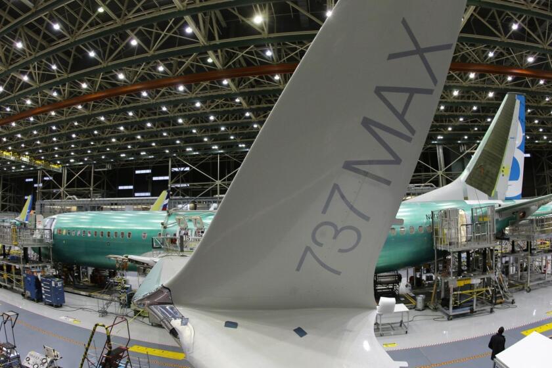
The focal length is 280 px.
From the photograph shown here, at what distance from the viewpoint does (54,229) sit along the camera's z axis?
1619 cm

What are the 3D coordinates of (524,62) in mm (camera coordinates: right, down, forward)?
(16397, -7993, 18172)

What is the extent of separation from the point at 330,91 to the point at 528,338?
22.4 ft

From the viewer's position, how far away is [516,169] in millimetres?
16016

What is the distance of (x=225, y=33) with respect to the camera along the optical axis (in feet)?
46.6

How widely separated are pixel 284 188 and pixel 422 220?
1239cm

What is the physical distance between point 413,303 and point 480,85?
1643 cm

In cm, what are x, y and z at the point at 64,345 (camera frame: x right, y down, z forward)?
(-705, 540, 920)

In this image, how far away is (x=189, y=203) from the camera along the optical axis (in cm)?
3722

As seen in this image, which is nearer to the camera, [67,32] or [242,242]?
[242,242]

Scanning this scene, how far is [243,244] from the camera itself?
2.31 meters

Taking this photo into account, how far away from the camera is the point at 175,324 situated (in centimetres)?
238

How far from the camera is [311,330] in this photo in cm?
243

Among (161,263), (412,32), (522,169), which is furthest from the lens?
(522,169)

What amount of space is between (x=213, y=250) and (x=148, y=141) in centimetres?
3168

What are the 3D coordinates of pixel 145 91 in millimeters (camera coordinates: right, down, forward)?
(-8895, -6296, 18797)

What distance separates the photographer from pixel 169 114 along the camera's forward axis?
2400 centimetres

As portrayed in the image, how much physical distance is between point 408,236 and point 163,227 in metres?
11.5

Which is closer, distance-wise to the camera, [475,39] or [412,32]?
[412,32]

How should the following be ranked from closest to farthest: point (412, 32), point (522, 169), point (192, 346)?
point (412, 32)
point (192, 346)
point (522, 169)

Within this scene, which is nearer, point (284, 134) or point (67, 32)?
point (284, 134)

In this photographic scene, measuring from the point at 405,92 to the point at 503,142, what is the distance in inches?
651

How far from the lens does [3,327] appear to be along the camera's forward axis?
36.6 feet
